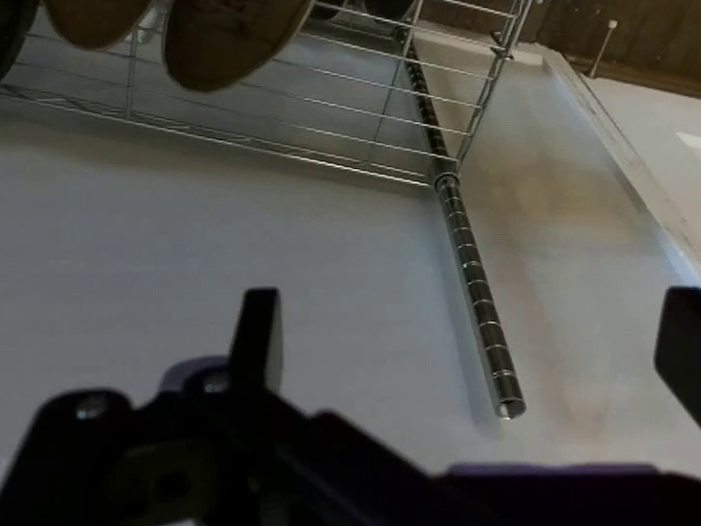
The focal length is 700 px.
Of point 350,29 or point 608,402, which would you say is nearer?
point 608,402

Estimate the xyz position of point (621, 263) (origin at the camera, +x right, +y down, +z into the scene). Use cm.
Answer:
(29.5, 0.0, 76.8)

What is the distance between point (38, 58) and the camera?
75.3cm

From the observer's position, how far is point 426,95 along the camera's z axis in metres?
0.924

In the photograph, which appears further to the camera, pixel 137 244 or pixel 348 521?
pixel 137 244

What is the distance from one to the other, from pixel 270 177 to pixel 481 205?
0.782 ft

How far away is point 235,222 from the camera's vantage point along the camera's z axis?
643 mm

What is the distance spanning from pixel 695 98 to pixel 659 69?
0.288 ft

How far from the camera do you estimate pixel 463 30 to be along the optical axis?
4.036ft

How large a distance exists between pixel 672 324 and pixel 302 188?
57.7 centimetres

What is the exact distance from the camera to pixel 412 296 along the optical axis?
0.622 meters

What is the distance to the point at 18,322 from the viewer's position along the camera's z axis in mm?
495

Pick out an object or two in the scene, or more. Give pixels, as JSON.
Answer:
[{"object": "wire rack", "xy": [282, 153]}]

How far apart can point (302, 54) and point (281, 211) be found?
0.394m

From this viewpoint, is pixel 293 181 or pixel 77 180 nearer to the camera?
pixel 77 180

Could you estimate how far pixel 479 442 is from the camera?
0.512m

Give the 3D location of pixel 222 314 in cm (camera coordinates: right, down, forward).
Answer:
(-10.0, 4.0, 54.8)

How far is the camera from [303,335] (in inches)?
21.68
